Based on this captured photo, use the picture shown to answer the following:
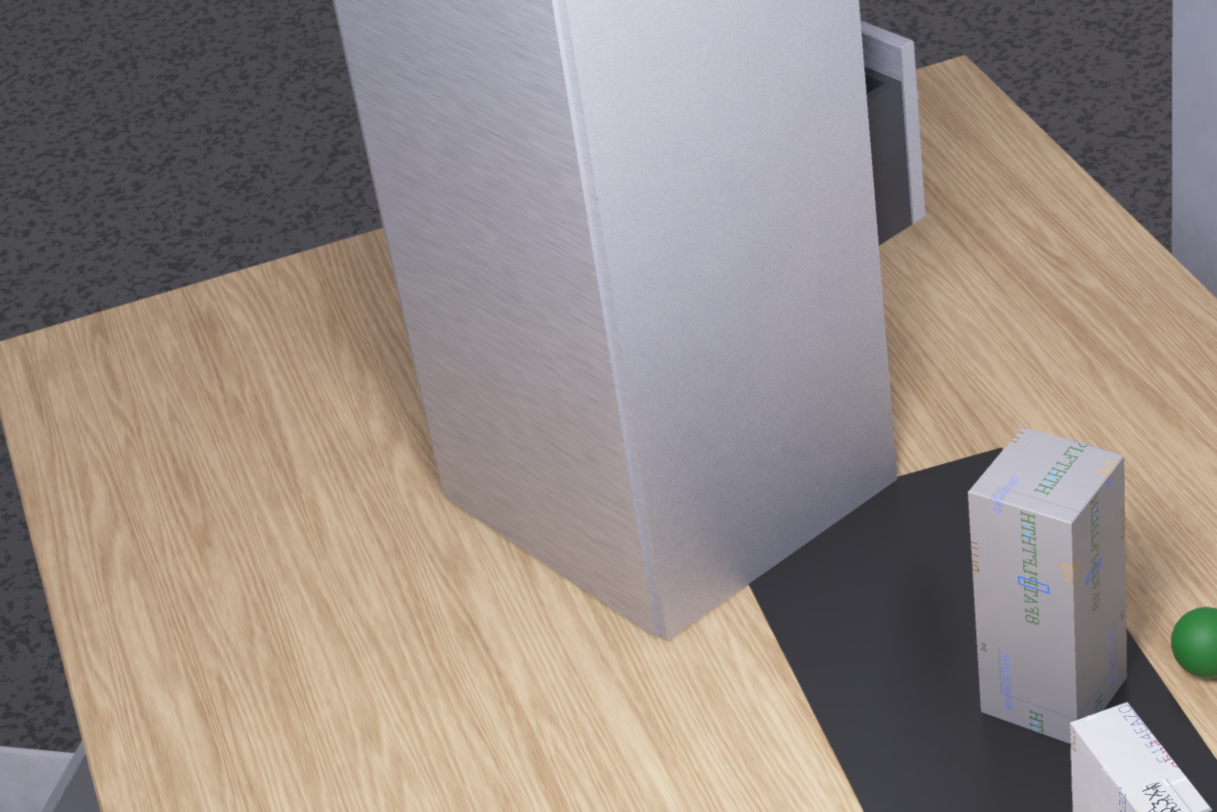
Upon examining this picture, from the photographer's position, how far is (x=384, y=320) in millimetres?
2104

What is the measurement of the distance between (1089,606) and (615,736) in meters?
0.330

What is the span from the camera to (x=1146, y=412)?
187.2 cm

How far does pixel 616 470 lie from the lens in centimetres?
166.4

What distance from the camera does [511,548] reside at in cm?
184.4

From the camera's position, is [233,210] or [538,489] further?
[233,210]

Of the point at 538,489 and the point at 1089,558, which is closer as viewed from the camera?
the point at 1089,558

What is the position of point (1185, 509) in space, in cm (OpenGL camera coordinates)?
(40.9, -7.3, -177.9)

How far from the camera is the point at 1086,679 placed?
1585mm

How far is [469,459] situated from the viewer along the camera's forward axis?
1.832 m

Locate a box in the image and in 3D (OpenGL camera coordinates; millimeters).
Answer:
[1050,581], at (270, -107, -1533)

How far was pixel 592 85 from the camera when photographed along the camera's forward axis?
148.1 cm

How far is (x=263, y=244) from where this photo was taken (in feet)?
12.073

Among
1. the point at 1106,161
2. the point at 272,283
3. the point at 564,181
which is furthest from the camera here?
the point at 1106,161

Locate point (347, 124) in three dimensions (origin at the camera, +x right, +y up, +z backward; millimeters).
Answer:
(-410, 442, -3933)

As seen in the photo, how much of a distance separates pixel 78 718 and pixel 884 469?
60.3 centimetres

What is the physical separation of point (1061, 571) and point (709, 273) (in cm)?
29.6

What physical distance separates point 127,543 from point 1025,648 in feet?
2.333
